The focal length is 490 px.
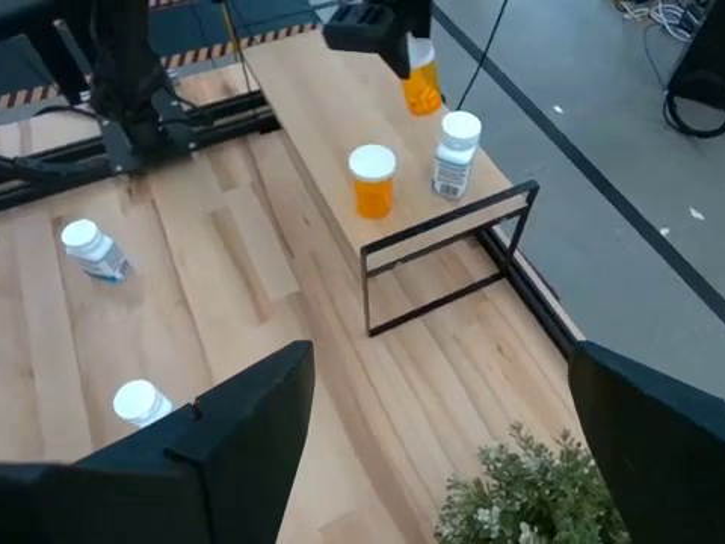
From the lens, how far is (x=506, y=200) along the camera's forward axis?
1.639 feet

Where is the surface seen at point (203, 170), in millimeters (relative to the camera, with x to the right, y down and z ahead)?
(-240, -155, 768)

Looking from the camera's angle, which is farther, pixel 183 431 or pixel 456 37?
pixel 456 37

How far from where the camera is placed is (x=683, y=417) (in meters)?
0.07

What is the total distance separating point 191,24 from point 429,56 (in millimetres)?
2271

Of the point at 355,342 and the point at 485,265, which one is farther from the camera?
the point at 485,265

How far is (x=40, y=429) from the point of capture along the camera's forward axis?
56.0 cm

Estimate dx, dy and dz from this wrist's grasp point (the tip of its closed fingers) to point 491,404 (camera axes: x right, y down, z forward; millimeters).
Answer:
(131, 134, 451)

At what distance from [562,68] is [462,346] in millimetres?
2129

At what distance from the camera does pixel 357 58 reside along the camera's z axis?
67.7cm

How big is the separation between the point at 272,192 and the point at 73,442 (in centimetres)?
39.8

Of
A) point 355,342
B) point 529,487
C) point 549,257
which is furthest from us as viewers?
point 549,257

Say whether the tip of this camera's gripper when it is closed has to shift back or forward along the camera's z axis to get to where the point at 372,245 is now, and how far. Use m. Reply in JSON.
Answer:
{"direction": "forward", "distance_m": 0.354}

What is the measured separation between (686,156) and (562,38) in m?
0.90

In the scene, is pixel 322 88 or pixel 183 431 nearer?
pixel 183 431

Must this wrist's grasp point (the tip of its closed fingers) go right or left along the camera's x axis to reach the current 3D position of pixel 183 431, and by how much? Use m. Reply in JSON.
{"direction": "left", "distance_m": 0.043}

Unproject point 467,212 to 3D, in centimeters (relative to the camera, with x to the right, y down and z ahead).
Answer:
(10.5, -5.9, 48.3)

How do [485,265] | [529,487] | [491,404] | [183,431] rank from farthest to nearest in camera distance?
[485,265]
[491,404]
[529,487]
[183,431]

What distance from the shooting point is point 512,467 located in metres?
0.39

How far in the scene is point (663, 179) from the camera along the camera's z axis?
1.87 meters

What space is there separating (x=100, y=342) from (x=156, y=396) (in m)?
0.17

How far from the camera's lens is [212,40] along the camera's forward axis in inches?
90.30

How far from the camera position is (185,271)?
670mm

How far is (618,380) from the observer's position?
0.271ft

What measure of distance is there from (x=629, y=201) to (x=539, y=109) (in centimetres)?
58.4

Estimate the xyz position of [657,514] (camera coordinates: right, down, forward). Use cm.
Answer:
(4.7, 3.8, 7.3)

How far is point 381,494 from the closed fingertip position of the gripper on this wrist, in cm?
45.7
